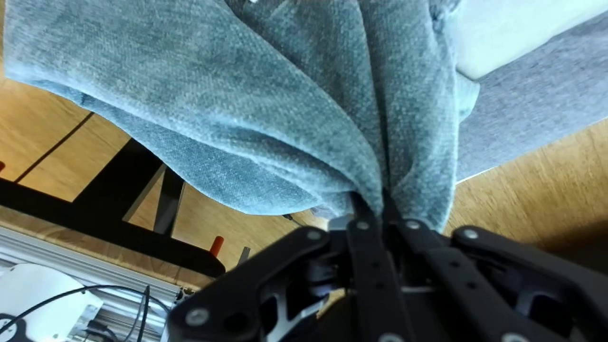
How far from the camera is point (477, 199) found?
1304 mm

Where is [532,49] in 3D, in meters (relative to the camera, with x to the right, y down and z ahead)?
(0.270, -0.148, 0.417)

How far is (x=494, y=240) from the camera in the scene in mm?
116

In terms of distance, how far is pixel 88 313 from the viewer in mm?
655

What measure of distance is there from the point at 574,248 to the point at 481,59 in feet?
4.571

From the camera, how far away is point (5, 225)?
606 millimetres

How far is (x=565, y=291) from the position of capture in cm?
9.7

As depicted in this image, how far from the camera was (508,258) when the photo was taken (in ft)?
0.356

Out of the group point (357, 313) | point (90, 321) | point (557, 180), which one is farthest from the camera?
point (557, 180)

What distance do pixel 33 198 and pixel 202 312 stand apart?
754mm

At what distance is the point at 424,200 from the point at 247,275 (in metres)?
0.086

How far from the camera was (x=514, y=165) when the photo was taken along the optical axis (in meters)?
1.187

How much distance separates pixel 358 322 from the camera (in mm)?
75

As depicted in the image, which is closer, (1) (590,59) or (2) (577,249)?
(1) (590,59)

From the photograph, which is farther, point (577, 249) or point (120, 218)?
point (577, 249)

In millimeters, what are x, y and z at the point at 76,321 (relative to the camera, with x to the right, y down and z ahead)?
(-409, 266, 623)

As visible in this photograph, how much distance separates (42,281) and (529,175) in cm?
137.7
